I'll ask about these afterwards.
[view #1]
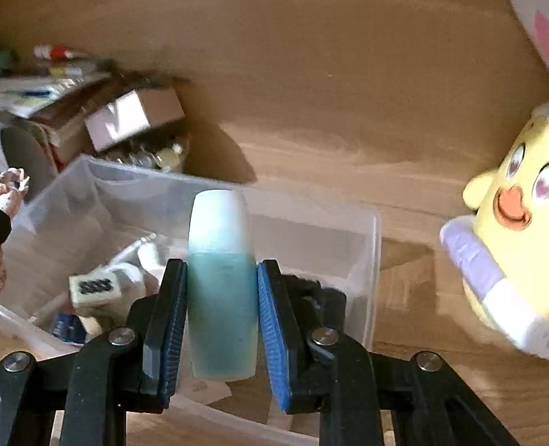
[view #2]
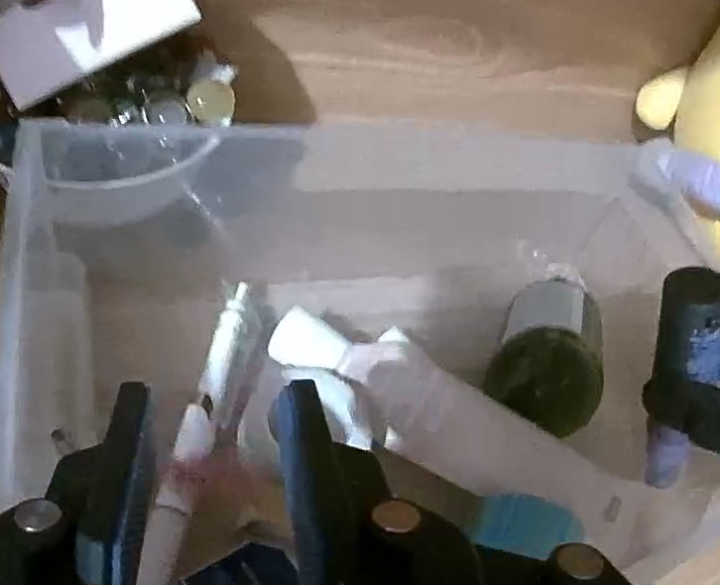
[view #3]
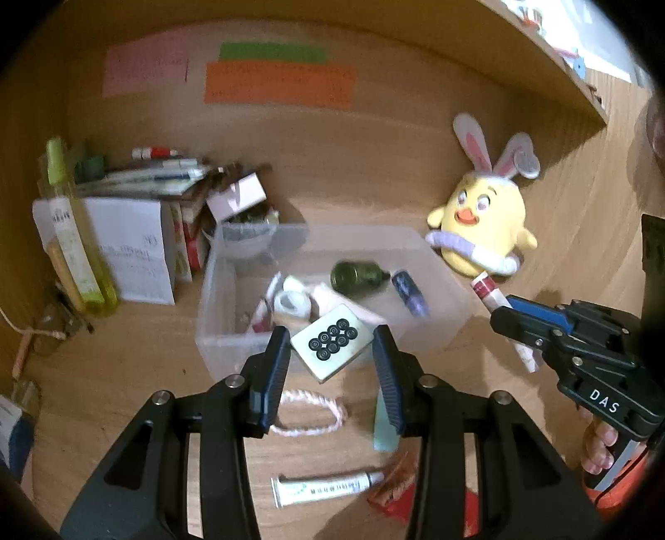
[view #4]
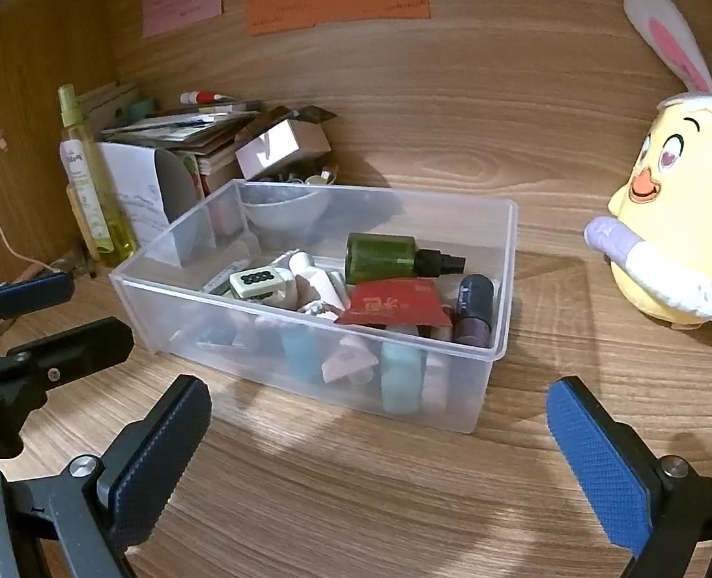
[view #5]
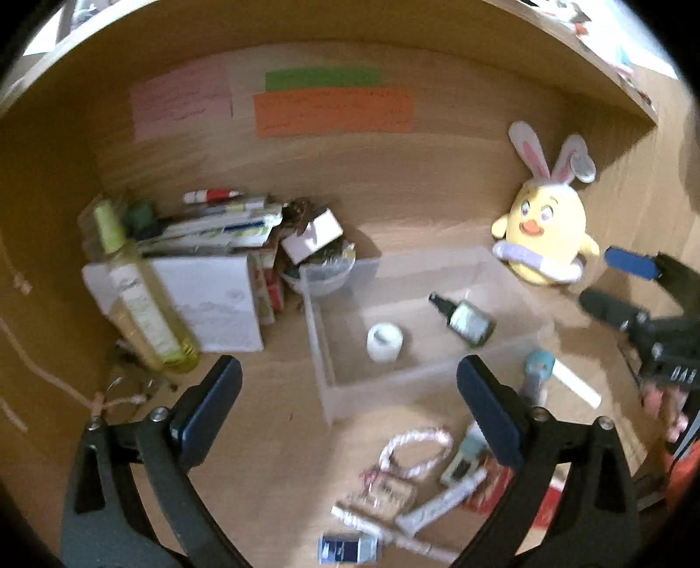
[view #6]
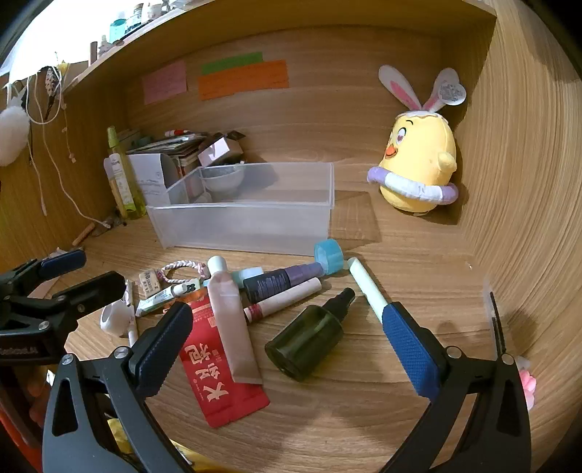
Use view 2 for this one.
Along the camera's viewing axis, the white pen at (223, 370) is 20cm out.
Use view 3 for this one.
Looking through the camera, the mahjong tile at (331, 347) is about 11cm away.
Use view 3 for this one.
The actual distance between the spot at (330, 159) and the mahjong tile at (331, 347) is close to 32cm.
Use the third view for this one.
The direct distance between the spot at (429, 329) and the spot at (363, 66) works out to 35cm.
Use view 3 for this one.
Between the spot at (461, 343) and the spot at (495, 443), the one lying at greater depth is the spot at (461, 343).
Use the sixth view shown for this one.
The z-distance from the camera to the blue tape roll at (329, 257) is 23cm.
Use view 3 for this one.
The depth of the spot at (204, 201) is 29cm.
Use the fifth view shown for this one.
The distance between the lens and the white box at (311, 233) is 32cm.
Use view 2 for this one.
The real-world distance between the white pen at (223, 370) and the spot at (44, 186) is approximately 8cm.
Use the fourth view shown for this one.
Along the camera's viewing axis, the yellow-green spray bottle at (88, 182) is 35cm out.
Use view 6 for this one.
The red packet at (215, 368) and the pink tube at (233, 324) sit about 4cm from each other.
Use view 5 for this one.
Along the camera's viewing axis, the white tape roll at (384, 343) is 29cm out.
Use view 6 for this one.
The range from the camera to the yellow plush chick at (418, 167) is 27cm.
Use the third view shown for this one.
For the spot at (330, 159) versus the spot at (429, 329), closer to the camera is the spot at (429, 329).
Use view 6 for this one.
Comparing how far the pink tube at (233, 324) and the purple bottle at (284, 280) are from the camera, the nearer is the pink tube.
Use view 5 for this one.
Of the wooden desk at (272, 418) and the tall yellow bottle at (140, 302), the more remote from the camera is the wooden desk.
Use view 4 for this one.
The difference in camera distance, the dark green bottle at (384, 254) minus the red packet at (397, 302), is 6cm.
